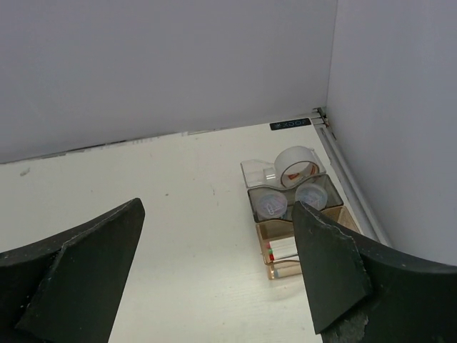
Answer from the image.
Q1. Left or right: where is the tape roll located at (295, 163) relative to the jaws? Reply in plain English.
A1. Going by the photo, right.

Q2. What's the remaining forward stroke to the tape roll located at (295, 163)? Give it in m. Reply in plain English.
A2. Still 0.284 m.

